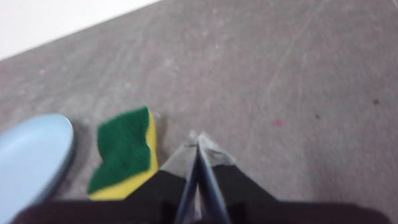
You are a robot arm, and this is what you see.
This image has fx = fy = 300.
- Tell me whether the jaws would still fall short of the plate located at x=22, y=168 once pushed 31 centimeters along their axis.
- No
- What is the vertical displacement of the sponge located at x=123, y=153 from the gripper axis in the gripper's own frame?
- Move 10.7 centimeters down.
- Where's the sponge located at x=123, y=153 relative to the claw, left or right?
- Left, that's it.
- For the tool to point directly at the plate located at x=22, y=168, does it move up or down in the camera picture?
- Down, in its own frame.
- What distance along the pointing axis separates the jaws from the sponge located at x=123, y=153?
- About 14.9 centimeters.
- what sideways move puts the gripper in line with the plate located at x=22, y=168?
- Estimate: 23.5 centimeters to the left.
